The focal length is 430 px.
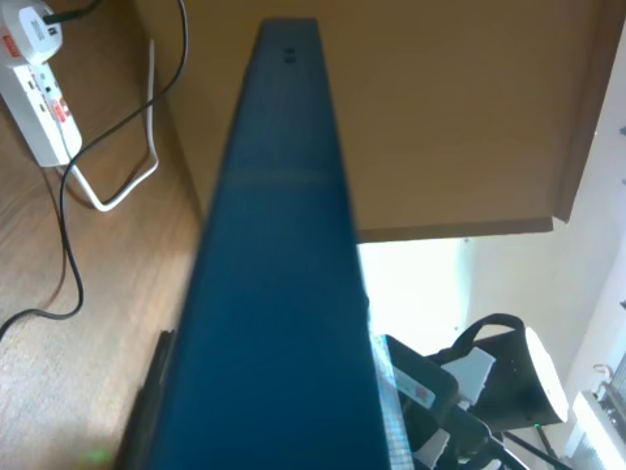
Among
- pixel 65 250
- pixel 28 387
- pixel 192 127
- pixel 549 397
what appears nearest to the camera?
pixel 549 397

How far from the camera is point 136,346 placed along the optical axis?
0.587 meters

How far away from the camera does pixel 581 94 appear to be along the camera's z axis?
30.12 inches

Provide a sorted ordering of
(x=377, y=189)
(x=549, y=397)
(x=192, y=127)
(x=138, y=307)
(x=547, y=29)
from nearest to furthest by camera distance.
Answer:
(x=549, y=397), (x=138, y=307), (x=547, y=29), (x=192, y=127), (x=377, y=189)

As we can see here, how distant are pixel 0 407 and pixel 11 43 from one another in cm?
30.8

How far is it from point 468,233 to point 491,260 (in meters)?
2.285

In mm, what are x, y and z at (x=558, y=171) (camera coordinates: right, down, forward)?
(490, -126, 862)

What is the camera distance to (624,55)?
2.214 m

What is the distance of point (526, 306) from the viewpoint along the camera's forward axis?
324.9 cm

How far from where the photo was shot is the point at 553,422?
246 millimetres

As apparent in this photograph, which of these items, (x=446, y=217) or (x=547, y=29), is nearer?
(x=547, y=29)

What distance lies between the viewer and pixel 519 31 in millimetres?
707

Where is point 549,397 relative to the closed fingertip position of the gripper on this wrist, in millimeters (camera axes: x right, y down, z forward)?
(139, 58, 148)

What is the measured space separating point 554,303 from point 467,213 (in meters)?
2.763

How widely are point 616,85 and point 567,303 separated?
63.18 inches

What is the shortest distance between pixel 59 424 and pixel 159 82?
0.579 meters

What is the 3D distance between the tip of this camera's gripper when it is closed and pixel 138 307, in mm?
576

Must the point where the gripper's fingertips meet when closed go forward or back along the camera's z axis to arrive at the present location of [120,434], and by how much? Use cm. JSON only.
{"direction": "back", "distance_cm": 2.9}

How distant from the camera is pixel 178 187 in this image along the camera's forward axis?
2.679ft

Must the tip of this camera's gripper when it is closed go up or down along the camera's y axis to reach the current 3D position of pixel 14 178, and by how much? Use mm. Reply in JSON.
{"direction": "up", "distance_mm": 88}

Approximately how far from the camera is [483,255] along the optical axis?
9.903 ft

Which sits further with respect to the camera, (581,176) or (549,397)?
(581,176)

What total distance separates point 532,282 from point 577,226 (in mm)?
519

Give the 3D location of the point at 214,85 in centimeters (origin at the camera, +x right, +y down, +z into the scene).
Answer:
(-18.5, -27.9, 78.2)

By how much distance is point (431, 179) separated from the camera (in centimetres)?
88.5

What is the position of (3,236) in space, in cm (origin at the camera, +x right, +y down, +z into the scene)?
(-28.0, 0.2, 36.8)

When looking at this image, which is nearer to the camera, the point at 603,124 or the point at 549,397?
the point at 549,397
